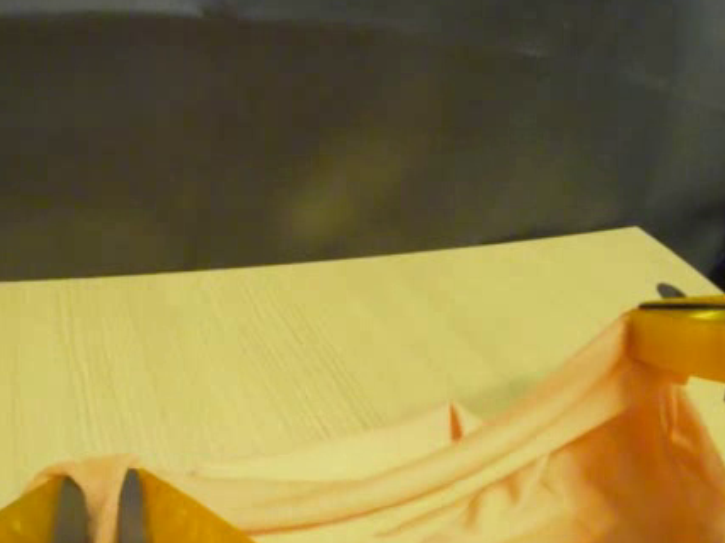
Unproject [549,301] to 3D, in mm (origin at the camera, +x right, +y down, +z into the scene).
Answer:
(176, 31, 479)

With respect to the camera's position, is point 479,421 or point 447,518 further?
point 479,421

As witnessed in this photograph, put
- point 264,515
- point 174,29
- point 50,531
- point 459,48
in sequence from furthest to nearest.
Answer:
point 459,48
point 174,29
point 264,515
point 50,531

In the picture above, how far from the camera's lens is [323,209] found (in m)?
0.398

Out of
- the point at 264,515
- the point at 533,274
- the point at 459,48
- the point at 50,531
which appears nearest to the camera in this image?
the point at 50,531

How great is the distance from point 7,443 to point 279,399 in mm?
145

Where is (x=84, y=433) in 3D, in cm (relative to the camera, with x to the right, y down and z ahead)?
(-12.6, 9.2, 22.6)

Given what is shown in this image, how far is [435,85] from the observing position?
380 millimetres

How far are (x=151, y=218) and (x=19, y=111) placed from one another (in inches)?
4.63

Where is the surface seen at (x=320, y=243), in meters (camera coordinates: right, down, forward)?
(-0.033, -0.024, 0.418)

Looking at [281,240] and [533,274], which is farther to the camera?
[533,274]

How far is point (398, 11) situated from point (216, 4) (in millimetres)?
126

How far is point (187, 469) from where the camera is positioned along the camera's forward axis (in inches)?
9.13

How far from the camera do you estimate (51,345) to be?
0.265m

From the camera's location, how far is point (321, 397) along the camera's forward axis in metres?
0.302

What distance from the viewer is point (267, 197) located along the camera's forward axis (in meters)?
0.365

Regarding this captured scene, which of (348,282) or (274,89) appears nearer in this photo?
(274,89)

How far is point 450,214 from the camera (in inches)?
18.77

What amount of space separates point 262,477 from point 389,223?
26.5 centimetres

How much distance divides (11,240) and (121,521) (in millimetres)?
265

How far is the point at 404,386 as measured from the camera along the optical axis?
1.089ft

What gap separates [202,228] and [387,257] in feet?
0.566

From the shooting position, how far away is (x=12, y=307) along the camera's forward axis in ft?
0.913
